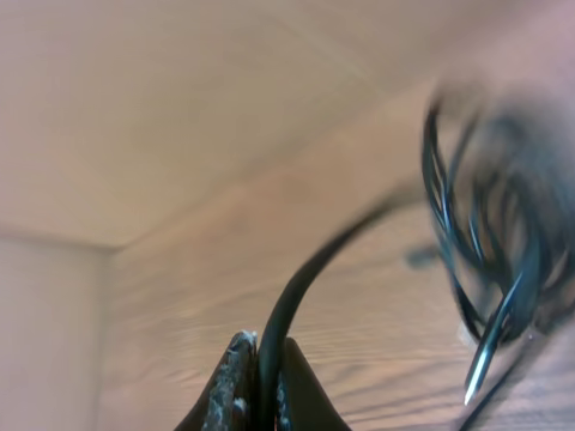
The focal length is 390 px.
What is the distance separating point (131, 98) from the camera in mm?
387

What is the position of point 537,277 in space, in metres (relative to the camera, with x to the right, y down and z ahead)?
(0.172, 0.042, 0.272)

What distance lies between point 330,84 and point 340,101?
3.0 centimetres

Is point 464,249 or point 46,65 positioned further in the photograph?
point 46,65

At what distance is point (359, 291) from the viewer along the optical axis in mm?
375

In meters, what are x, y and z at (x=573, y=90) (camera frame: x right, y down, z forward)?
(0.202, -0.089, 0.280)

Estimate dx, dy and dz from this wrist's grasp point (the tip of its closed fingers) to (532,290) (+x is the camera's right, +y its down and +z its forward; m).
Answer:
(0.172, 0.017, 0.178)

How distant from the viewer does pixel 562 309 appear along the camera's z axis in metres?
0.258

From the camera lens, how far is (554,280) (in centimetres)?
26.5

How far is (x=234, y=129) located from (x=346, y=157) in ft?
0.437

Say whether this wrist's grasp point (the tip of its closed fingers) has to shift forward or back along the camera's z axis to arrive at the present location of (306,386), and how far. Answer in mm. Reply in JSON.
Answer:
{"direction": "back", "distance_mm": 26}

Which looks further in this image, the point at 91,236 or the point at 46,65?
the point at 91,236

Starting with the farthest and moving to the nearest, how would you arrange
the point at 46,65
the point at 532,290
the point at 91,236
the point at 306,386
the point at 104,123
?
the point at 91,236
the point at 104,123
the point at 46,65
the point at 532,290
the point at 306,386

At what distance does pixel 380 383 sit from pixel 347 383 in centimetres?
3.5

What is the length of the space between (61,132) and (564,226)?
0.486 metres

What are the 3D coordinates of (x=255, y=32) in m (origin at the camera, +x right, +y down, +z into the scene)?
(-0.027, -0.154, 0.324)

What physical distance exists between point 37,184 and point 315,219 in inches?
16.11

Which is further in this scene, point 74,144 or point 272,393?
point 74,144

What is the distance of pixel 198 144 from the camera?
1.550 ft

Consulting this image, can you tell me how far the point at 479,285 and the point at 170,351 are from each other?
47.7 cm

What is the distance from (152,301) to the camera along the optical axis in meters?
0.685

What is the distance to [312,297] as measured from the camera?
41.8 centimetres

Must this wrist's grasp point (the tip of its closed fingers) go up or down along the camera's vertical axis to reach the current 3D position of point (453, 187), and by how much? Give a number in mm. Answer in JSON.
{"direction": "up", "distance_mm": 58}

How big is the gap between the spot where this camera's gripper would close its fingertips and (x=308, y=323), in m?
0.328

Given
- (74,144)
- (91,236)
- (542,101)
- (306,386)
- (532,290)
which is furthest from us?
(91,236)

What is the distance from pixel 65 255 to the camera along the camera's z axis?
837 millimetres

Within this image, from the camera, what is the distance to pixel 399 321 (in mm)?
339
